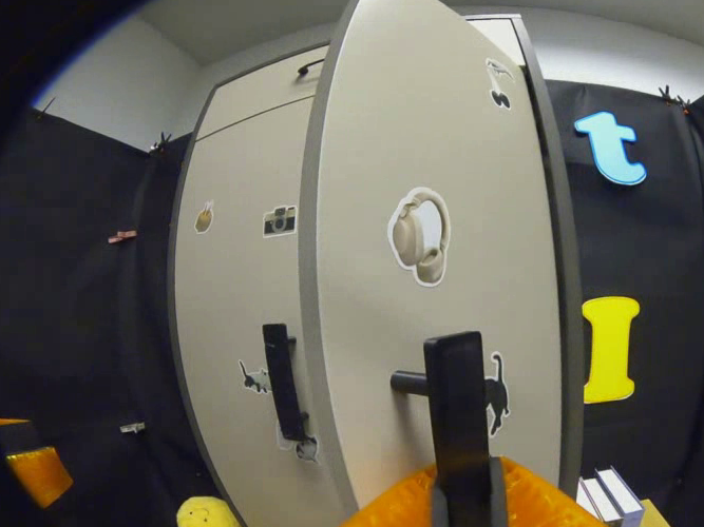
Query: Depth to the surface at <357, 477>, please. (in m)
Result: Roughly 0.104 metres
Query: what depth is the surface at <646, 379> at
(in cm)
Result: Roughly 47.7 centimetres
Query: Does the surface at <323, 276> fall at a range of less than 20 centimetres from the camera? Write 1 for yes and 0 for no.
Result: 1
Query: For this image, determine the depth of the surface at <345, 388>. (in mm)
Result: Roughly 114 millimetres
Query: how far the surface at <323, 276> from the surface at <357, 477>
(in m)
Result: Roughly 0.086 metres
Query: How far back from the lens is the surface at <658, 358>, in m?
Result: Roughly 0.474 metres
